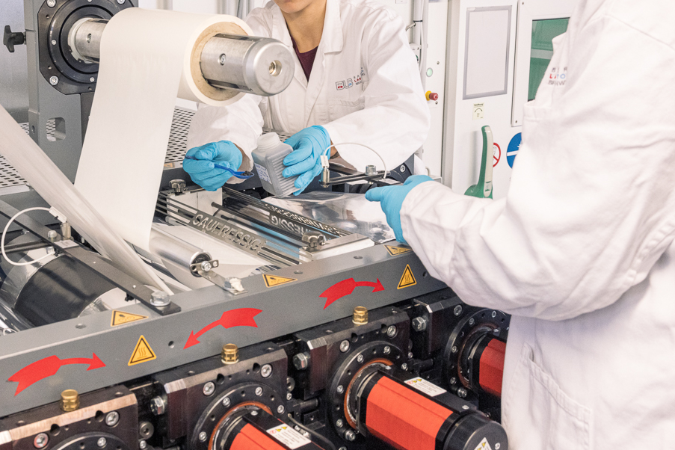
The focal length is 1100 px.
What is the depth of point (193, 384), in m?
1.275
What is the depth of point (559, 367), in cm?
134.4
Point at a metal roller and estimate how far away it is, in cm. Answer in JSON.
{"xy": [215, 59], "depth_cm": 136.9}
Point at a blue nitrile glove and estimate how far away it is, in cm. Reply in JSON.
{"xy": [306, 155], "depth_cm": 179.4}
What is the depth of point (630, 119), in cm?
117.5
